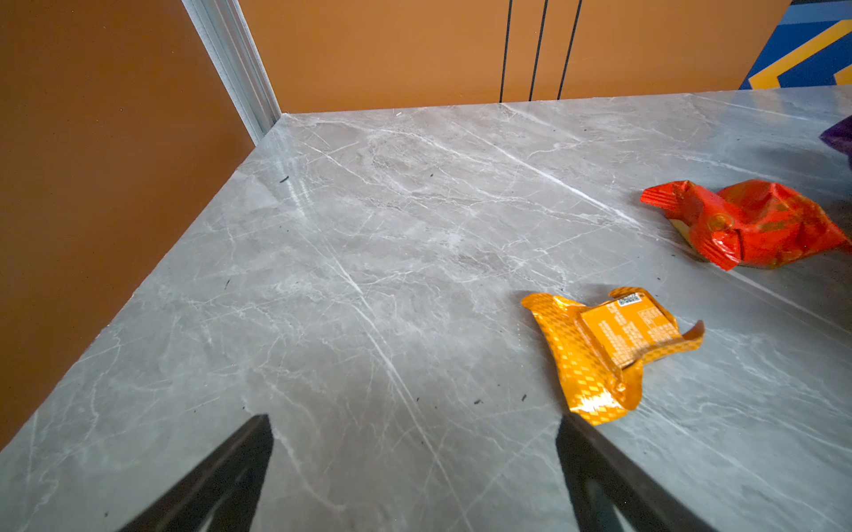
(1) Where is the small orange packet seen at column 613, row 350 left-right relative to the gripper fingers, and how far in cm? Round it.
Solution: 10 cm right
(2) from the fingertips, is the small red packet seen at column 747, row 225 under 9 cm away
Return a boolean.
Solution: false
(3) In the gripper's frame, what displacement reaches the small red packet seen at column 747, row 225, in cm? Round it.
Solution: 20 cm right, 3 cm up, 10 cm forward
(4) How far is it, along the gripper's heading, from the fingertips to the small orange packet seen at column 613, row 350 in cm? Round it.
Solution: 6 cm
